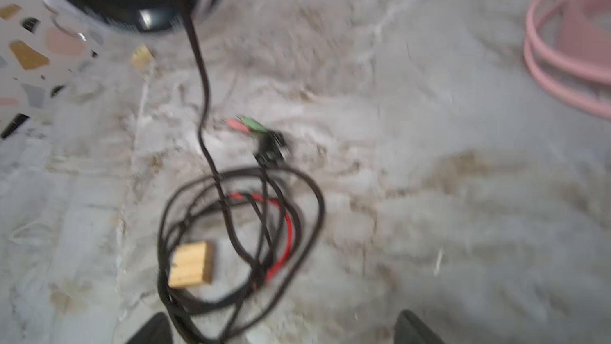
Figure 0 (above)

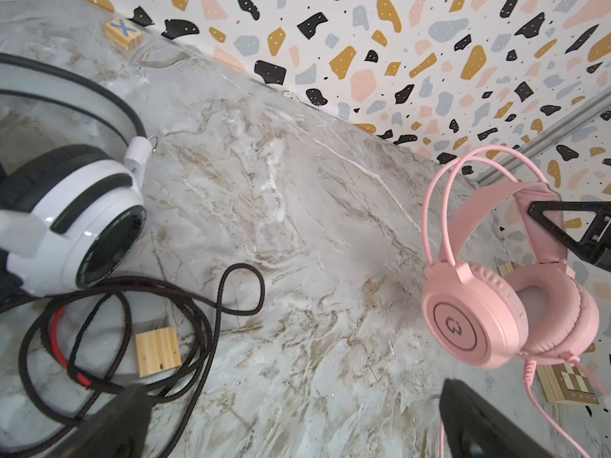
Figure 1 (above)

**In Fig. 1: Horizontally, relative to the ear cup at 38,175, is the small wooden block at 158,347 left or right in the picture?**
Right.

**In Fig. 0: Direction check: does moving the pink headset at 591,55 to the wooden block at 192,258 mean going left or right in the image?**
Left.

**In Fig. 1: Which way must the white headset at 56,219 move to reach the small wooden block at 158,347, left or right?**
Right.

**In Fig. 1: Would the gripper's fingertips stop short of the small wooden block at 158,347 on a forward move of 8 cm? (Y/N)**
Y.

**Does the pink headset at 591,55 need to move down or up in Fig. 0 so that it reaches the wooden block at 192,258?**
Down.

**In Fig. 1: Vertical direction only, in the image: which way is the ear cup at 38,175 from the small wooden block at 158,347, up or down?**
Up.

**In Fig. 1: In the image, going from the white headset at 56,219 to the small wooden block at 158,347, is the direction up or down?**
Down.

